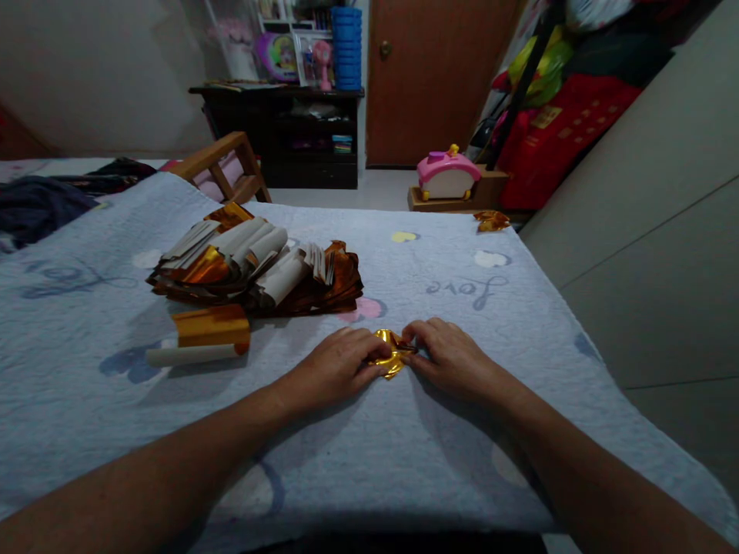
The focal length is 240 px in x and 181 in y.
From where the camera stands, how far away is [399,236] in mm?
502

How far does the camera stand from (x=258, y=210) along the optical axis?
22.06 inches

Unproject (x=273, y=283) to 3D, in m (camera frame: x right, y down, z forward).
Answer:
(-0.115, 0.009, 0.286)

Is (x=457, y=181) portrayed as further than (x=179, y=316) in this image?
Yes

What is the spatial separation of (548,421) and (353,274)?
277 mm

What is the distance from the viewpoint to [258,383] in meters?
0.279

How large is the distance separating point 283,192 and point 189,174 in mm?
1249

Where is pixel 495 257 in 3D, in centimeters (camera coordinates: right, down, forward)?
(24.3, -5.1, 46.4)

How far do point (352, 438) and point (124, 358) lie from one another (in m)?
0.305

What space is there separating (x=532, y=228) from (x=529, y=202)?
0.161 metres

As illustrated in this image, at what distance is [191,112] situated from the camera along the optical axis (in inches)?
73.92

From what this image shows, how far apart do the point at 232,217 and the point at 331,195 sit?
5.409ft

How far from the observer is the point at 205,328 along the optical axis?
0.323 metres

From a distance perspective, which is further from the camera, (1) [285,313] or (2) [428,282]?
(2) [428,282]

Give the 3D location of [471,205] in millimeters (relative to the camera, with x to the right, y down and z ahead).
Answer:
(445, -413, 1041)

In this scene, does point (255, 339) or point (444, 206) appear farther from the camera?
point (444, 206)

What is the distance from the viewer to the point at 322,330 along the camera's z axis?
33.3 centimetres

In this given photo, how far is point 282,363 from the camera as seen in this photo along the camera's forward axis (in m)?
0.297

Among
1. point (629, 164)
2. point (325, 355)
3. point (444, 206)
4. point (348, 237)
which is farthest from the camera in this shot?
point (444, 206)

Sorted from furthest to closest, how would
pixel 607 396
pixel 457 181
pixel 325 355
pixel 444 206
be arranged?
1. pixel 444 206
2. pixel 457 181
3. pixel 607 396
4. pixel 325 355

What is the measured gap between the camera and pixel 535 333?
13.47 inches

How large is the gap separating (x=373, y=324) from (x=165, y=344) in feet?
0.909

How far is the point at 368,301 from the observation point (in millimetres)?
373
